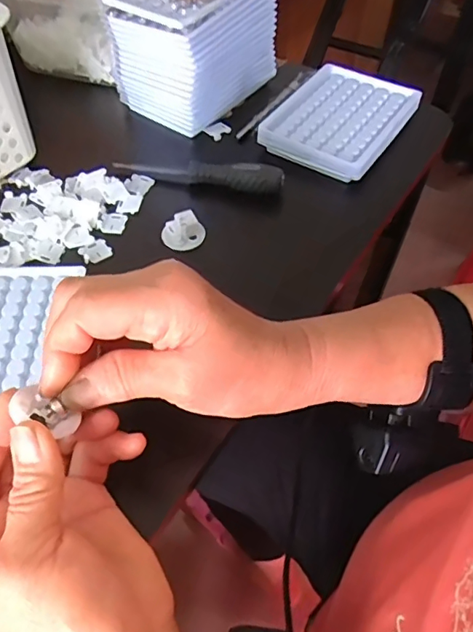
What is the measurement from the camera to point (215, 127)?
1.543 ft

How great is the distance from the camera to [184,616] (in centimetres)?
86.8

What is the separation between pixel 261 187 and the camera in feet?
1.36

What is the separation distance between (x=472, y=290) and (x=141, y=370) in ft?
0.71

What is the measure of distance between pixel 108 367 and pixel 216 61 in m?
0.31

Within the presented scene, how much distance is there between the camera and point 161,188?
0.44m

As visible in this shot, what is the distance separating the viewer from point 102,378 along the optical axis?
0.784 feet

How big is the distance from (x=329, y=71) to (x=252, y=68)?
0.08 meters

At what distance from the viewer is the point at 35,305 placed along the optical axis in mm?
351

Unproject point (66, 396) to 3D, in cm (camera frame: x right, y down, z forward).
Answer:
(-8.1, 3.8, 23.7)

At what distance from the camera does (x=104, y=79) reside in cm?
51.3

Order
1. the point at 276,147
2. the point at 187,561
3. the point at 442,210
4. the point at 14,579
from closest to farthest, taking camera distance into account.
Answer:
the point at 14,579 < the point at 276,147 < the point at 187,561 < the point at 442,210

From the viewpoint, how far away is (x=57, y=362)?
0.23 m

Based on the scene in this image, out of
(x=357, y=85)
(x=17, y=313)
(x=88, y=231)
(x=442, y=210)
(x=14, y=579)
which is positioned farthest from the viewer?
(x=442, y=210)

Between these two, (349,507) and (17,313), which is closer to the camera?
(17,313)

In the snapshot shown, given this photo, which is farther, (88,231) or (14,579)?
(88,231)

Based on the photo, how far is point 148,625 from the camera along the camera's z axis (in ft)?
0.69

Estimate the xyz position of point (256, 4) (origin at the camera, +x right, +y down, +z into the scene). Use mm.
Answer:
(18, -277, 462)

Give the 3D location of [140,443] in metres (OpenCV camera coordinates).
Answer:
(-0.048, 0.063, 0.246)

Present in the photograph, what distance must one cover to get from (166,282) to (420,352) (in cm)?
15.7

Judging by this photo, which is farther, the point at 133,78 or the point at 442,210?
the point at 442,210

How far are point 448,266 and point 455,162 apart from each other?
346mm

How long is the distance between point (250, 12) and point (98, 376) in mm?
380
